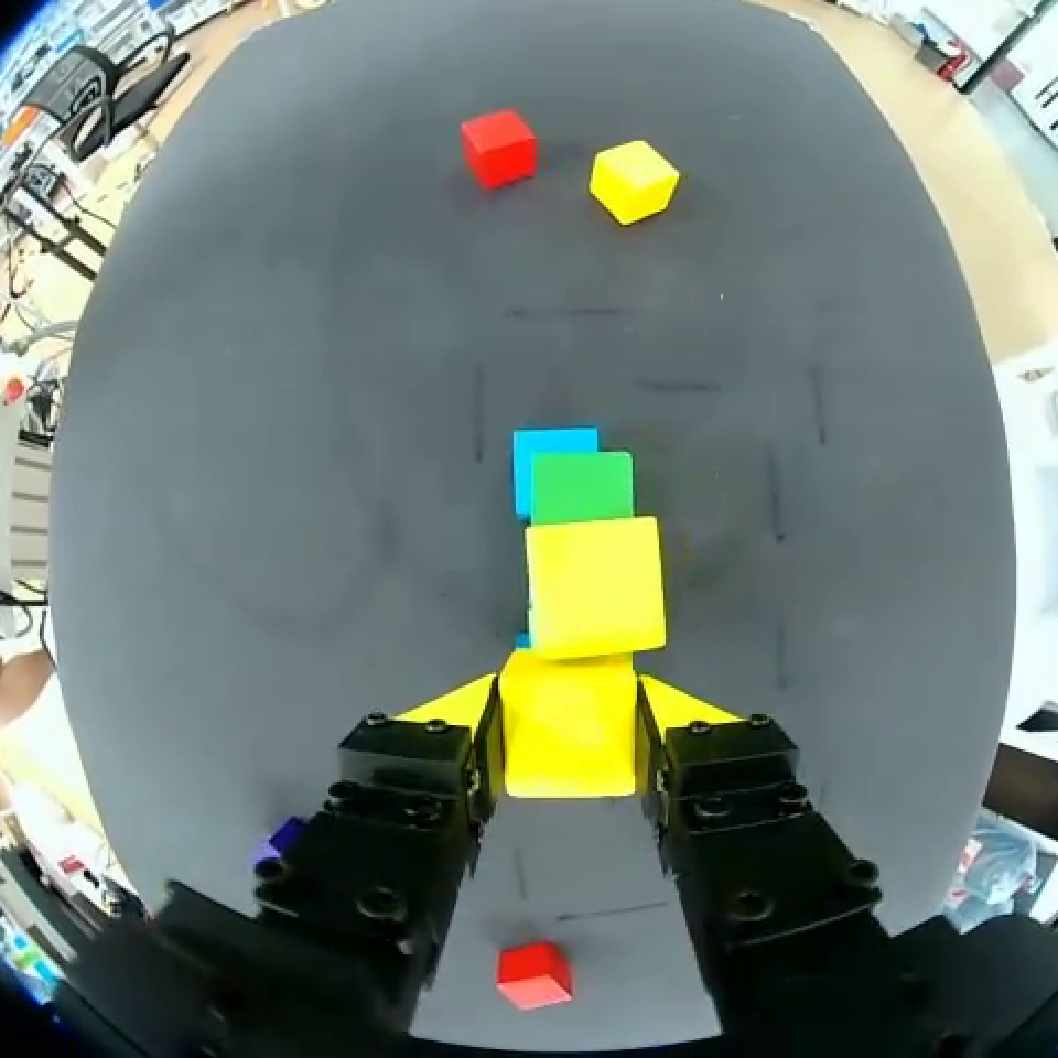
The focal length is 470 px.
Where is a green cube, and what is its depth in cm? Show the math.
Location: (578, 486)
Edges: (534, 488), (631, 488)
Apparent size = 631 - 534 = 97 px
True size ≈ 2.8 cm
Distance from the camera = focal length · true size / apparent size = 470 · 2.8 / 97 = 13.6 cm
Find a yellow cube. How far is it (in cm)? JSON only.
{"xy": [631, 177], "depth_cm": 17.7}
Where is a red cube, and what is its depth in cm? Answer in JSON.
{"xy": [499, 144], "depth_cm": 17.3}
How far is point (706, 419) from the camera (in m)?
0.202
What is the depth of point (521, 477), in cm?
16.8
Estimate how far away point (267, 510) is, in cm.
17.8
